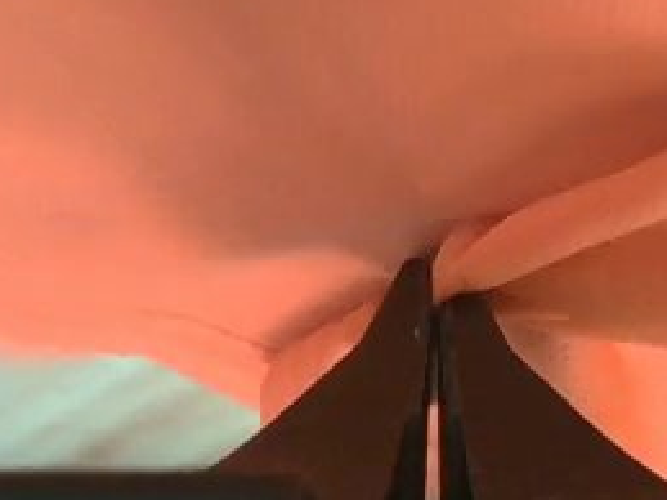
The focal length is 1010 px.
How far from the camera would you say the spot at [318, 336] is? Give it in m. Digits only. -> 0.174
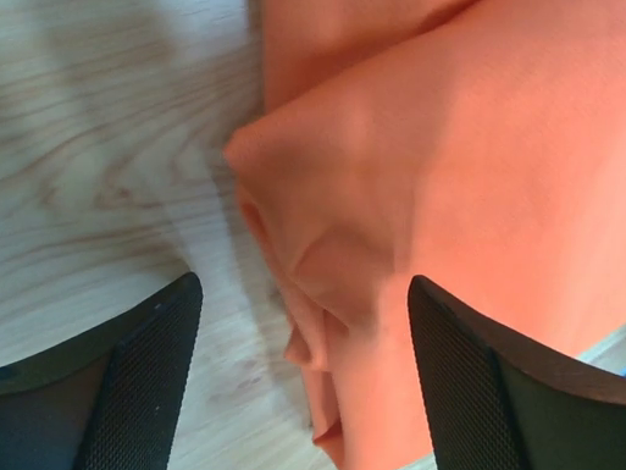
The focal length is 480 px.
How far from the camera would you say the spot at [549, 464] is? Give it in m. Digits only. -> 0.064
